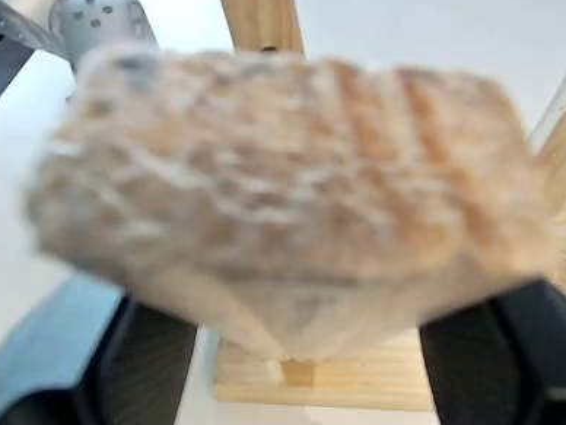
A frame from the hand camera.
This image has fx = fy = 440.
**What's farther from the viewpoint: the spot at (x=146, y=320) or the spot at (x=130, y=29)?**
the spot at (x=130, y=29)

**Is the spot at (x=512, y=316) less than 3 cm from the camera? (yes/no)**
no

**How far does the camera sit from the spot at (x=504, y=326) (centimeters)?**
6.3 cm

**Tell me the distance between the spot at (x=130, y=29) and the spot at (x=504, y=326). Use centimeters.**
29.9 cm

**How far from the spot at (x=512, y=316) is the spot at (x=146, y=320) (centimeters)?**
5.4 cm

